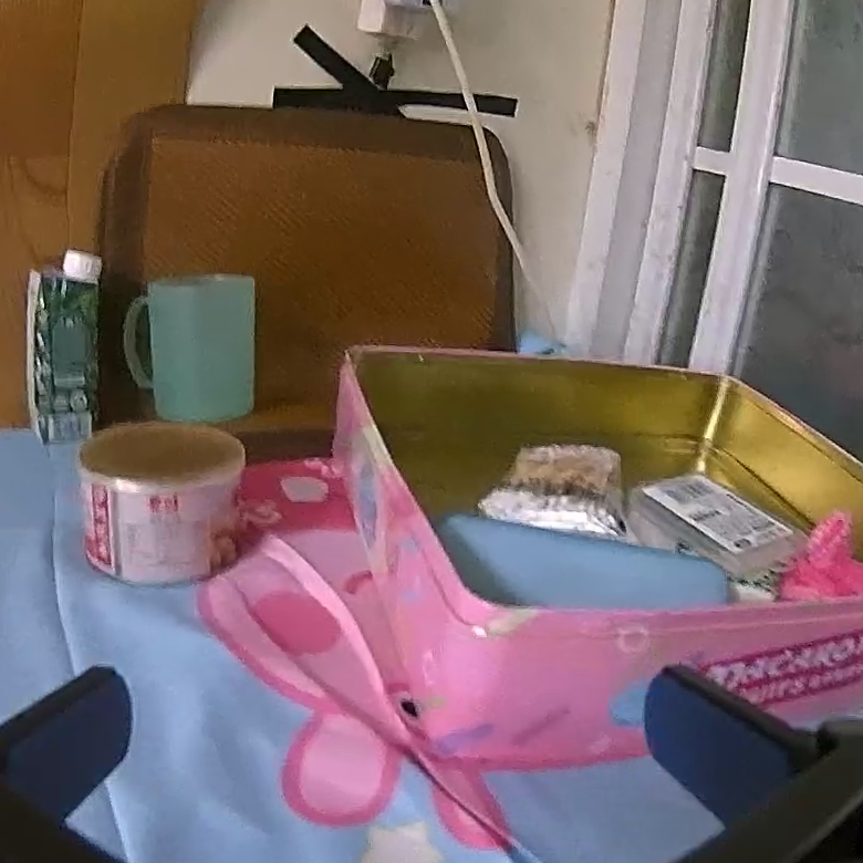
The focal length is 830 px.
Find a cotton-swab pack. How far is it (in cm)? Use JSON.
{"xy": [562, 487], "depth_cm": 41.0}
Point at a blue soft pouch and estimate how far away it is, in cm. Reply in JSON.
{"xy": [579, 570], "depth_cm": 32.9}
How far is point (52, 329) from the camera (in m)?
0.517
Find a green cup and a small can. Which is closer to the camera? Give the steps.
Green cup: pixel (203, 349), depth ≈ 55.5 cm
Small can: pixel (158, 520), depth ≈ 36.1 cm
Compare the depths: 36.1 < 55.5
Closer: small can
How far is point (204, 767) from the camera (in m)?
0.270
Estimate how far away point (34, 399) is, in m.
0.533
